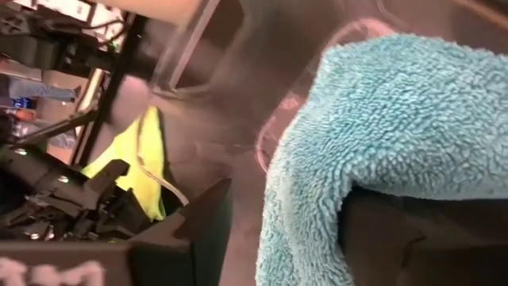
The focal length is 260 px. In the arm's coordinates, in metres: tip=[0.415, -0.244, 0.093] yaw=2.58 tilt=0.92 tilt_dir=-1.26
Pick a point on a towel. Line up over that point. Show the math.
Towel: at (395, 132)
Spot straight below the gripper: (369, 189)
Offset right in the image ≈ 0.046 m
Offset up in the image ≈ 0.017 m
Image right, in the arm's axes = (cos(yaw), sin(yaw)) = (cos(2.58), sin(2.58)) = (-0.846, 0.533)
Image up, in the arm's axes = (-sin(yaw), cos(yaw)) = (-0.533, -0.846)
Move = offset right × image right + offset up × image up = 0.046 × (-0.846, 0.533) + 0.017 × (-0.533, -0.846) = (-0.048, 0.010) m
Target = tip + move = (0.415, -0.244) + (-0.048, 0.010) = (0.367, -0.234) m
Length of the move = √((-0.048)² + 0.010²) = 0.049 m
Lined up before moving (within 0.02 m)? 0.049 ≥ 0.02, so no
